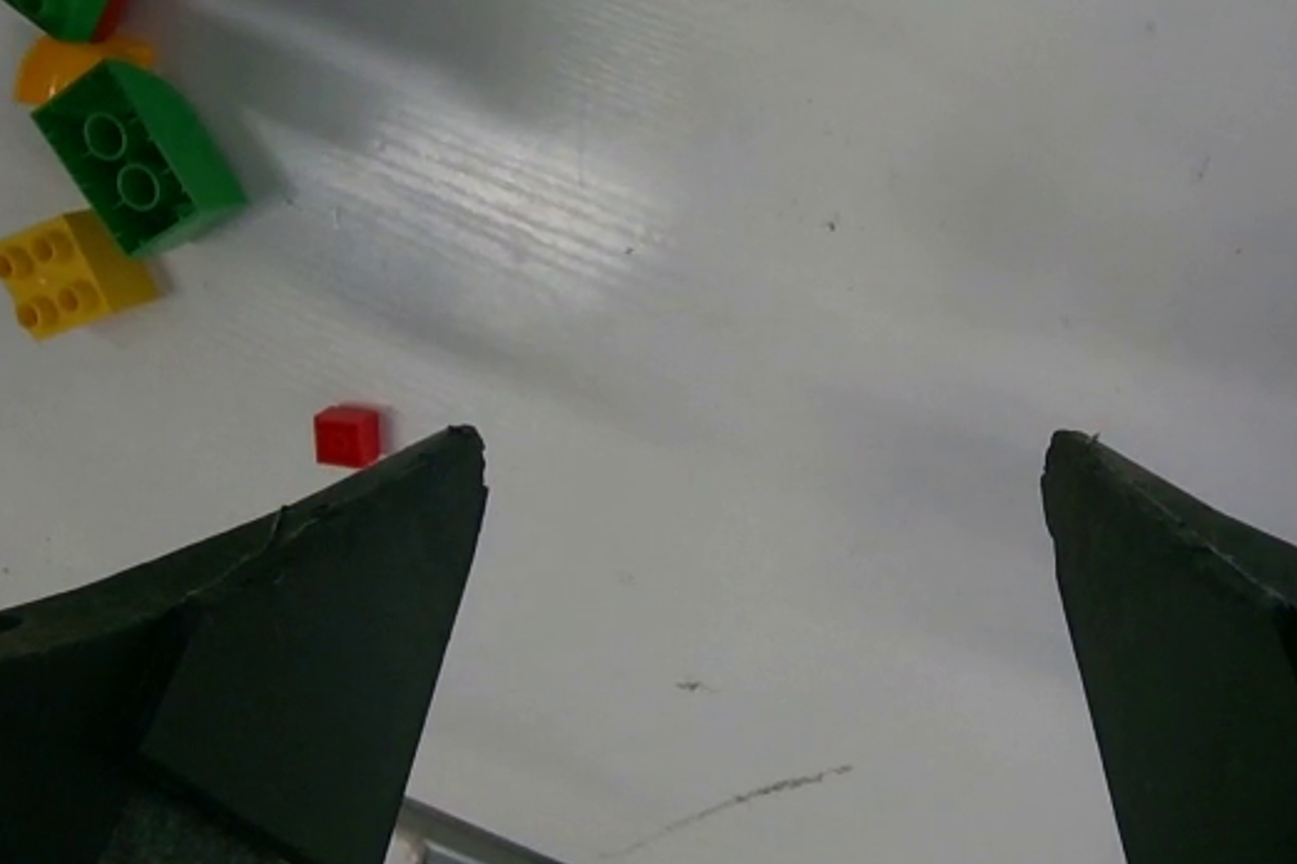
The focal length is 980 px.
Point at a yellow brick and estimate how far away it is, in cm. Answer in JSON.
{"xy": [68, 277], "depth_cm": 28.8}
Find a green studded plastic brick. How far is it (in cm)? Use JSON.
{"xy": [123, 133], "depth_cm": 27.0}
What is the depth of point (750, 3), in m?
0.26
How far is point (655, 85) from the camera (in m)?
0.27
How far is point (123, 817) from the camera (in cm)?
7.1
